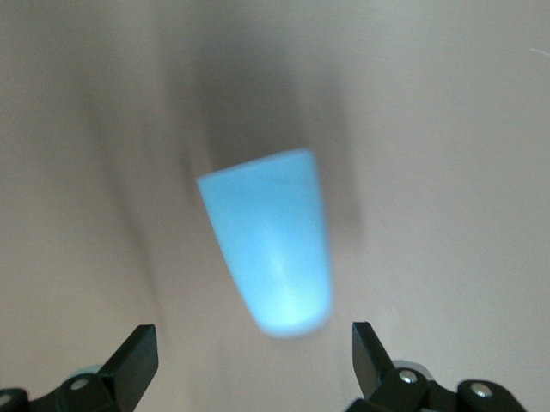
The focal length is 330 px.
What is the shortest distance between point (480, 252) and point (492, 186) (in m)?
0.046

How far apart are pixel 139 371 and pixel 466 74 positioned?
24.9 centimetres

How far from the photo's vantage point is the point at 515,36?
20.9cm

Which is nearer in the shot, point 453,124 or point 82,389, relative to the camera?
point 82,389

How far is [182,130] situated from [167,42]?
0.066 m

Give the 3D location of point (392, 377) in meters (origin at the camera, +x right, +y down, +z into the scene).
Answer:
(0.036, 0.054, 0.104)

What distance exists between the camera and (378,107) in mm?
231

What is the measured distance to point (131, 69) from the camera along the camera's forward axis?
25.4 cm

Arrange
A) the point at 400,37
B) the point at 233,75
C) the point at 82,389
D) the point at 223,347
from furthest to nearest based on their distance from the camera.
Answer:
the point at 223,347 → the point at 233,75 → the point at 400,37 → the point at 82,389

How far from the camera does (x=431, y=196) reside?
0.753 feet

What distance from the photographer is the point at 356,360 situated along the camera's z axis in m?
0.143

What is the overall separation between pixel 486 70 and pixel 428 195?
0.287 ft

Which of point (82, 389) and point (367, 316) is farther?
point (367, 316)

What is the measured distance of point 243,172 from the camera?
18.4 centimetres

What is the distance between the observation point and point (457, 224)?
22.8 centimetres

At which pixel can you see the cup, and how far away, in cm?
[271,249], 19.2 cm

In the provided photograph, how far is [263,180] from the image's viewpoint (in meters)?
0.184

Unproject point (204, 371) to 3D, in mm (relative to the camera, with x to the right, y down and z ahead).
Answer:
(-60, 135, 273)
